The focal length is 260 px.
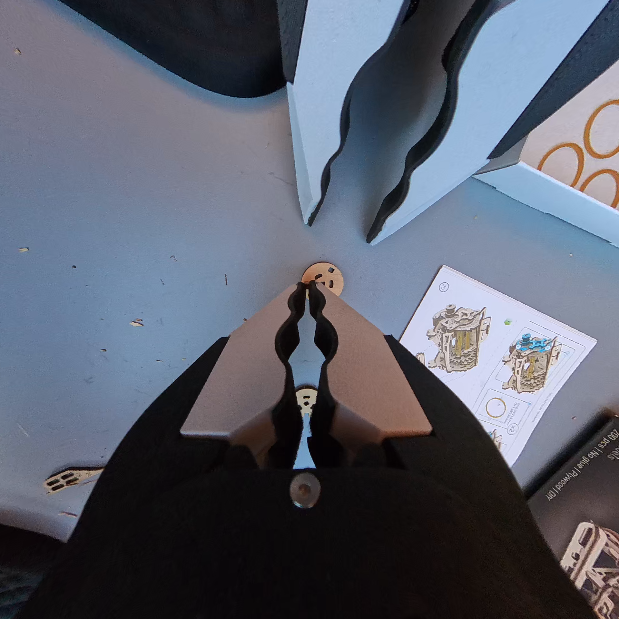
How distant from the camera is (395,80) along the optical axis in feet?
0.431

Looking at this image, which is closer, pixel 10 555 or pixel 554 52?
pixel 554 52

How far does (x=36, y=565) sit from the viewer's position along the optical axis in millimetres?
190

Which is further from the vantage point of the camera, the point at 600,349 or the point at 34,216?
the point at 600,349

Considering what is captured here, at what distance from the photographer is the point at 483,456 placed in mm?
60

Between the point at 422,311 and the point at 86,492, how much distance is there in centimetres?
27.6

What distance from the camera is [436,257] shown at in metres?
0.162

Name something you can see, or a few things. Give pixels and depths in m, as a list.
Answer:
- disc [326,273]: 0.157 m
- black box [579,496]: 0.203 m

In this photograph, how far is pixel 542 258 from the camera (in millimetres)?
168

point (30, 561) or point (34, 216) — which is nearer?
point (34, 216)

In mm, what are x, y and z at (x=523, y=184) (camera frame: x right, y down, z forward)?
(111, -65, 135)

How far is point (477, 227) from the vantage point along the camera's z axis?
0.159m

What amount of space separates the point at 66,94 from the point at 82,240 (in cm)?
6.7

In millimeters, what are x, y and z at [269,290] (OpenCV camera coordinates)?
(-24, -11, 159)

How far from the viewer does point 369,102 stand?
0.133 m

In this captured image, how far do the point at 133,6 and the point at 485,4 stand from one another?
12.5 centimetres

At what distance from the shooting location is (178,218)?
142 mm

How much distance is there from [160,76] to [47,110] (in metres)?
0.056
